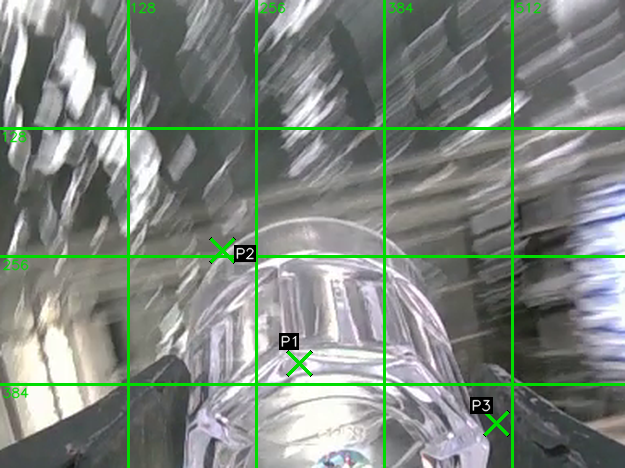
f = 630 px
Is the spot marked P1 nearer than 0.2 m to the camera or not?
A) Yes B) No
A) Yes
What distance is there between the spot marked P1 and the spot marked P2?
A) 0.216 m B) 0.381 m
A) 0.216 m
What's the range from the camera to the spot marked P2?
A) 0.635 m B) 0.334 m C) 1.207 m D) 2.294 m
B) 0.334 m
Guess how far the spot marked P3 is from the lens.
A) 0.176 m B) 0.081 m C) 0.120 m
C) 0.120 m
